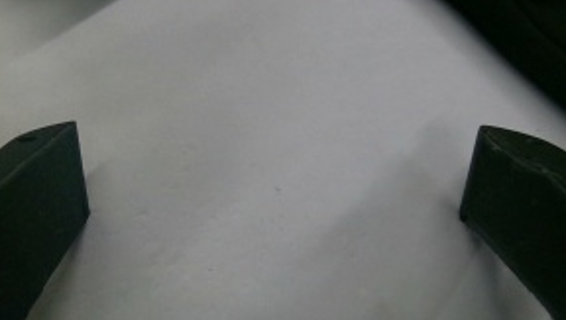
Guess how far pixel column 331, row 224 is from the lens. Tell me briefly.
About 9.8 cm from the camera.
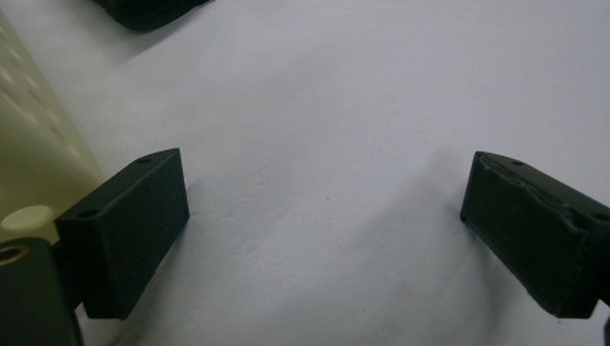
Guess how far pixel column 217, row 46 is from the lens. Tell me briefly.
About 12.8 cm from the camera.
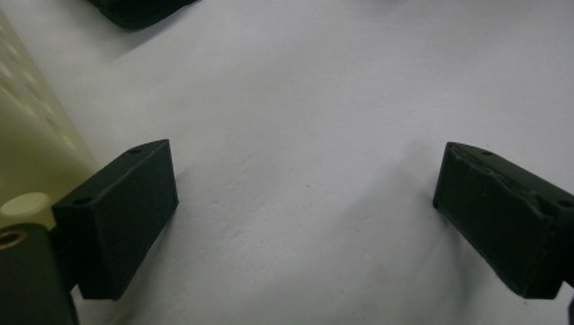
Guess how far pixel column 474, row 297 is from the lens. Tell me briefly.
About 8.6 cm from the camera.
